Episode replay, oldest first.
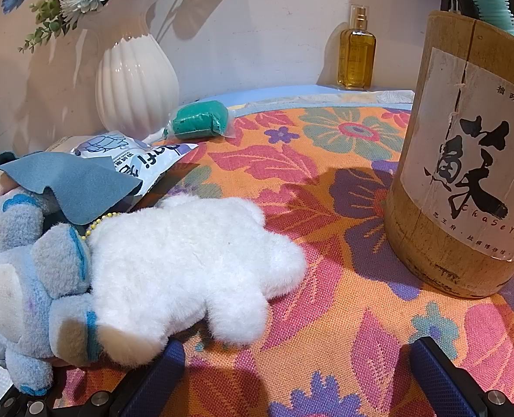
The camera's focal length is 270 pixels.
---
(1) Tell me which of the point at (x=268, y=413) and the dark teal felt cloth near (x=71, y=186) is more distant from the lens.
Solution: the dark teal felt cloth near (x=71, y=186)
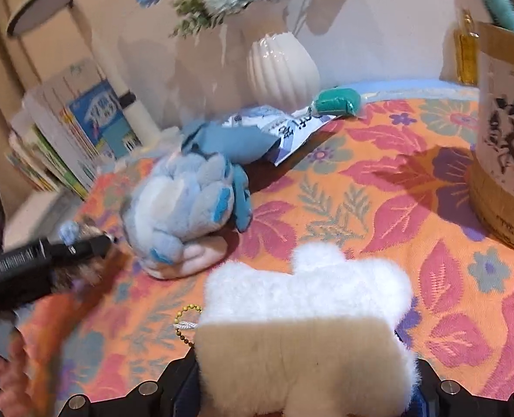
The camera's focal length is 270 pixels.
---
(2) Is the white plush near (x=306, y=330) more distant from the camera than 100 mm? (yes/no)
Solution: no
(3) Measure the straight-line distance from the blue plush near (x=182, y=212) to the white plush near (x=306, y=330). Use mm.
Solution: about 114 mm
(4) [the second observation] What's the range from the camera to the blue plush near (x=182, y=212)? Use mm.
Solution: about 165 mm
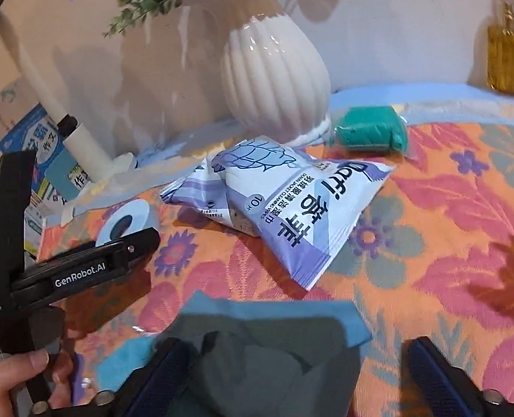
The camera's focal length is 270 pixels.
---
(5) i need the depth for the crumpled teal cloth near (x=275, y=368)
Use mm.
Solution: about 103 mm
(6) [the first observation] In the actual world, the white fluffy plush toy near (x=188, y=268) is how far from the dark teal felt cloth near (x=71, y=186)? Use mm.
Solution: about 79 mm
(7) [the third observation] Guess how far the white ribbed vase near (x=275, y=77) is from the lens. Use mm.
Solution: about 188 mm
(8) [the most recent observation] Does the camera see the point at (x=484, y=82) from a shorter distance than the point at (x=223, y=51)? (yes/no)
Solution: no
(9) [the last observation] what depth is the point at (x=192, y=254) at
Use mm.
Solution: about 186 mm
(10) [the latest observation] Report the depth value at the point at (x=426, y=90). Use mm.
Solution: about 255 mm
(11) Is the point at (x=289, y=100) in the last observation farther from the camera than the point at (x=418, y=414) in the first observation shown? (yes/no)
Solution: yes
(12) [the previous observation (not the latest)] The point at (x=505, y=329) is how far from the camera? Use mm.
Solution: about 77 mm
